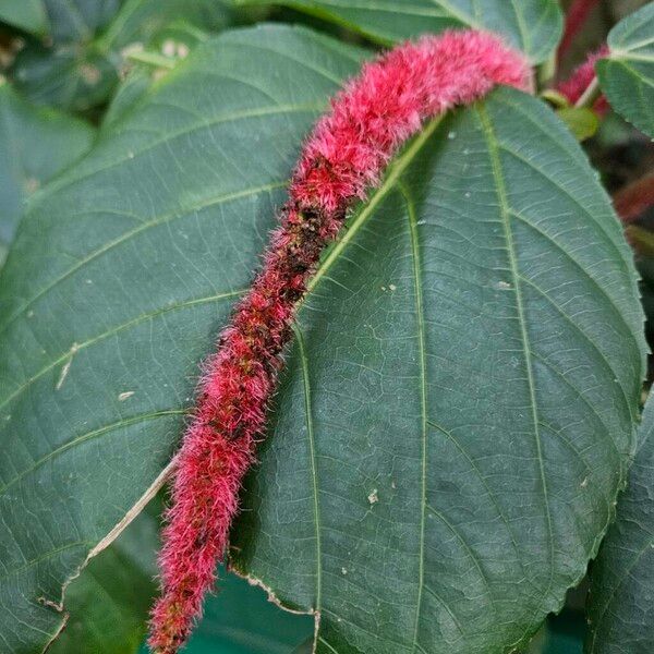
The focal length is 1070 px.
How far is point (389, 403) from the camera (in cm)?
31.7
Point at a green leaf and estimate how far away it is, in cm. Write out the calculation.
Pixel: (456, 396)
Edges: (377, 649), (543, 108)
Size in pixels = √((543 - 377)² + (649 - 108)²) = 566 px
Physical size ≈ 16.7 cm
Distance from the camera = focal length × physical size / size in pixels = 1070 × 16.7 / 566 = 31.6 cm
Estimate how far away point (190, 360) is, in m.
0.323
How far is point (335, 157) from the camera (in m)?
0.335
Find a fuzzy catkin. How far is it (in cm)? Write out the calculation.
Pixel: (285, 283)
Edges: (149, 641), (441, 35)
Size in pixels = √((441 - 149)² + (641 - 35)²) = 673 px
Physical size ≈ 20.3 cm
Distance from the camera = focal length × physical size / size in pixels = 1070 × 20.3 / 673 = 32.3 cm
